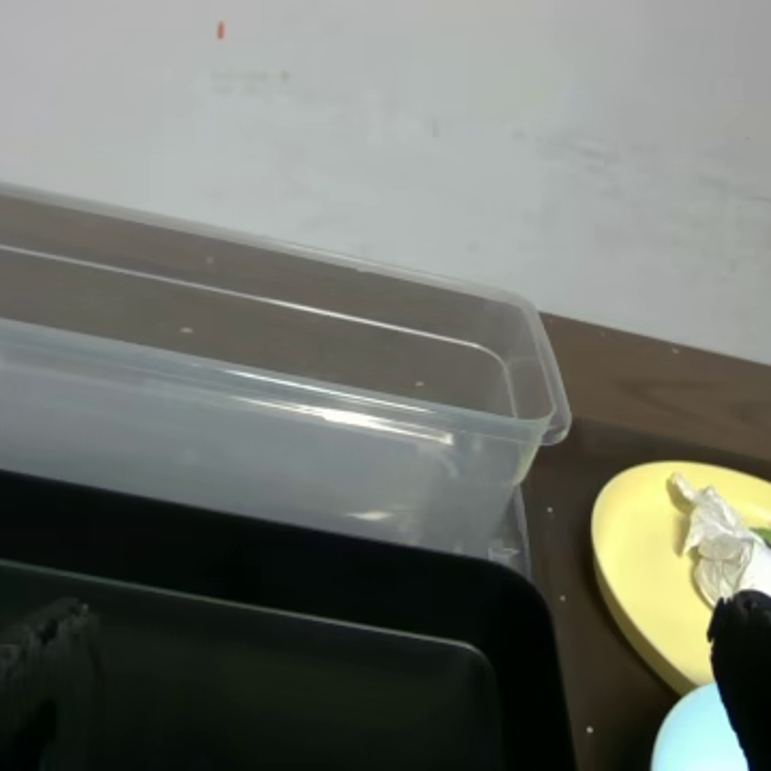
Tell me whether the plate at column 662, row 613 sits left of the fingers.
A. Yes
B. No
B
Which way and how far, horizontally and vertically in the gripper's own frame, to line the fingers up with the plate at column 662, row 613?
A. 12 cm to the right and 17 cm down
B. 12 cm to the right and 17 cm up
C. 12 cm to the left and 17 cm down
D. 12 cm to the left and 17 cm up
A
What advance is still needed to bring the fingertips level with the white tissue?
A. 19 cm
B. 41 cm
A
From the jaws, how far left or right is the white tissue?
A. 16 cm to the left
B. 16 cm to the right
B
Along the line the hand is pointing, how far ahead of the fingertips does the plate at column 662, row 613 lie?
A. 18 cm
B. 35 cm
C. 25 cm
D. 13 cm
A
